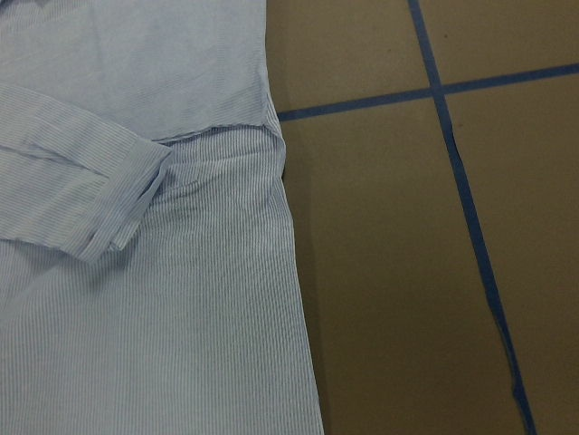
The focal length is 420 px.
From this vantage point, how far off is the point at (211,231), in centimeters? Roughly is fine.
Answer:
36 centimeters
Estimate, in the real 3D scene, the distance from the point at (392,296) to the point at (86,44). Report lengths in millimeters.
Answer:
390 millimeters
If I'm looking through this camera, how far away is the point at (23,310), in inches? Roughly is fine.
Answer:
14 inches
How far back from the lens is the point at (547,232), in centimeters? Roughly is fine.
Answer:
33 centimeters
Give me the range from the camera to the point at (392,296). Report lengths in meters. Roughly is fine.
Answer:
0.33 meters
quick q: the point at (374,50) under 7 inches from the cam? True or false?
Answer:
false
